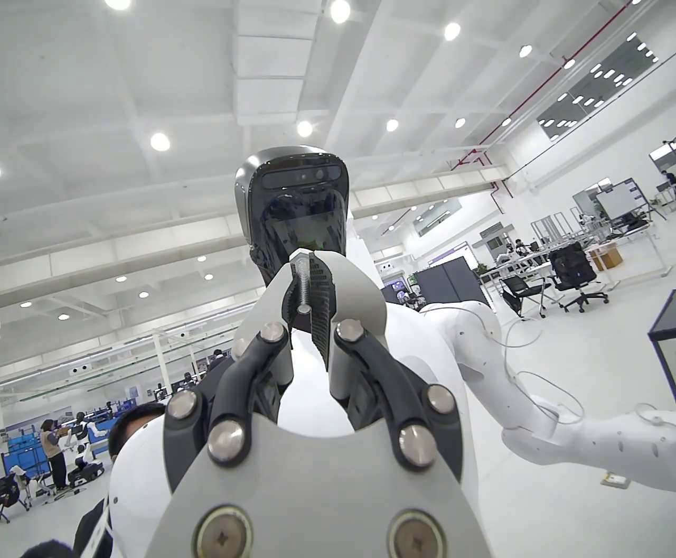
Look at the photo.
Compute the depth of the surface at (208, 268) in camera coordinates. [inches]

211.2 inches

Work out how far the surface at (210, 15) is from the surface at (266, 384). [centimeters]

349.0 centimeters

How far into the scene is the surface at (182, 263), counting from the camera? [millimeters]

4961 millimeters

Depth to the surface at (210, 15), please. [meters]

2.278 meters

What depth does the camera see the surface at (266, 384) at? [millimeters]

81 millimeters

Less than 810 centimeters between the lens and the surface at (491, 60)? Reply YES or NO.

YES

